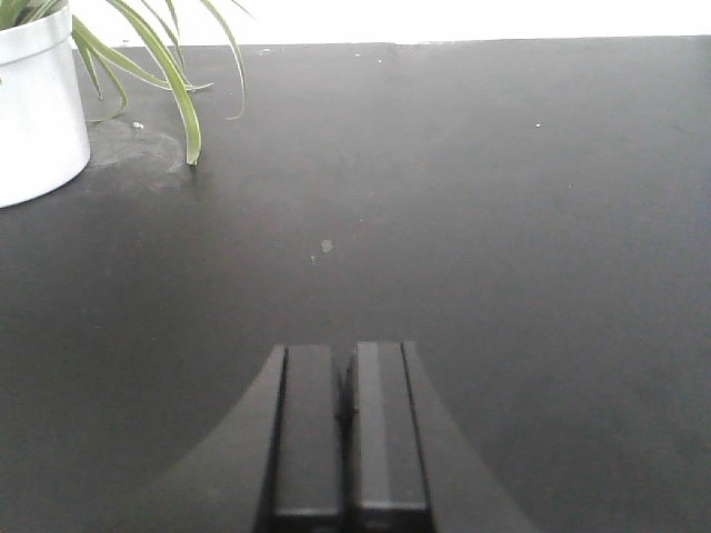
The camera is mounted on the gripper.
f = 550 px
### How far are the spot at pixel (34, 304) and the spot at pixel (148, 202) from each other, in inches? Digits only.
4.8

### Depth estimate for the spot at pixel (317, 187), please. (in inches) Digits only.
17.5

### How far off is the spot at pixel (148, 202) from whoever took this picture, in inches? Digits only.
17.0

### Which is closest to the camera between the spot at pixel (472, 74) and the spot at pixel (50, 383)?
spot at pixel (50, 383)

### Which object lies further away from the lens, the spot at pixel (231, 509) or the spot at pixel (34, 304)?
spot at pixel (34, 304)

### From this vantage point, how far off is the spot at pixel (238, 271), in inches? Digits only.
14.1

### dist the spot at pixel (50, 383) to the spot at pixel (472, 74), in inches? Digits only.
21.3

